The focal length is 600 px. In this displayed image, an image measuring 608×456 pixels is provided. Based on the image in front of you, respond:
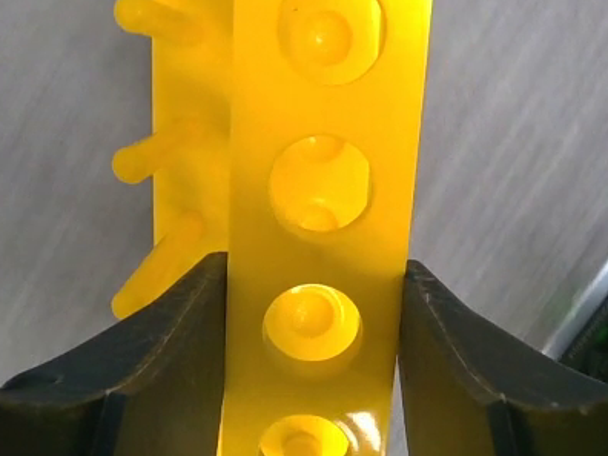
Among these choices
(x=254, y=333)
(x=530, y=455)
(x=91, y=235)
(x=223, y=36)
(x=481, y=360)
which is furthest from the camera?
(x=91, y=235)

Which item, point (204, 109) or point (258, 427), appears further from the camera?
point (204, 109)

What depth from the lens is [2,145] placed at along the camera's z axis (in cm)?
22.5

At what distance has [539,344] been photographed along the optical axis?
26.5 cm

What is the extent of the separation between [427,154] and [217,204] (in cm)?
9.1

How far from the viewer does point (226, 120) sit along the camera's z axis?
0.628 ft

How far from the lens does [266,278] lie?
0.419 ft

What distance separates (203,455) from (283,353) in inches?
1.08

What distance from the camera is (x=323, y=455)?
5.65 inches

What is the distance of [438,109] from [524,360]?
167mm

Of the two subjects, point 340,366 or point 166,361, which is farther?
point 340,366

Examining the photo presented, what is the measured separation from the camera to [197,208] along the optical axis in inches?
7.92

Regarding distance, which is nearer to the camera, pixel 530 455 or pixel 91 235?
pixel 530 455

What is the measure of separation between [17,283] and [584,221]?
0.23 metres

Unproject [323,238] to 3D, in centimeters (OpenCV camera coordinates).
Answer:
(0.4, 0.2, 12.5)

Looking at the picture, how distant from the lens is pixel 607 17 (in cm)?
23.3

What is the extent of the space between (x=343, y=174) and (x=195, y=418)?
2.21 inches

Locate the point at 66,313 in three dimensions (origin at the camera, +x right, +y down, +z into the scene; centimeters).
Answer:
(-9.4, 3.4, 24.3)

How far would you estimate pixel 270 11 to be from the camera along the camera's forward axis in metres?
0.11

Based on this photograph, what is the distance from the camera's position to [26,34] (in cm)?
21.7

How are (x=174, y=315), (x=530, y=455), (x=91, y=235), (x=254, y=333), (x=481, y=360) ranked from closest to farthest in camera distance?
(x=530, y=455)
(x=481, y=360)
(x=174, y=315)
(x=254, y=333)
(x=91, y=235)

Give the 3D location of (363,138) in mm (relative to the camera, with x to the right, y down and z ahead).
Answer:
(12, -18, 119)

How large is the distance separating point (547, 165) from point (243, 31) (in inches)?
6.85
